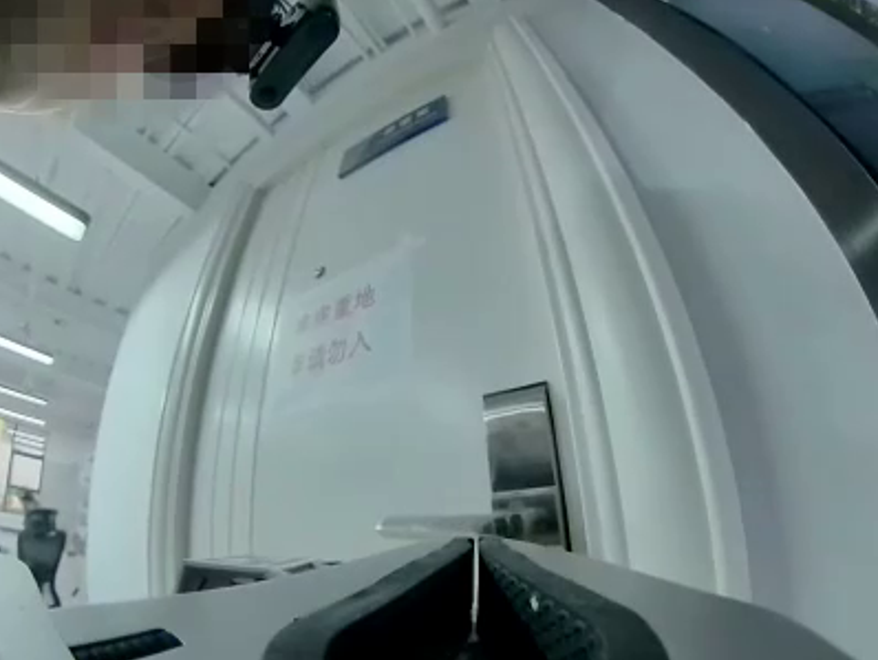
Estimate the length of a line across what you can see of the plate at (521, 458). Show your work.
Actual size ≈ 6.4 cm
Edge pixels: (488, 464), (559, 464)
Size in pixels = 559 - 488 = 71 px
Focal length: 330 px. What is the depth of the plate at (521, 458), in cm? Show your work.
Distance = focal length × actual size / size in pixels = 330 × 6.4 / 71 = 29.7 cm
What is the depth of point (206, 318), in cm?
66.0
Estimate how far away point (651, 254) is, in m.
0.246
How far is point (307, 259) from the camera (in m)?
0.571
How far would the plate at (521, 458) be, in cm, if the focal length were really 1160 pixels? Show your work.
Distance = focal length × actual size / size in pixels = 1160 × 6.4 / 71 = 104.6 cm
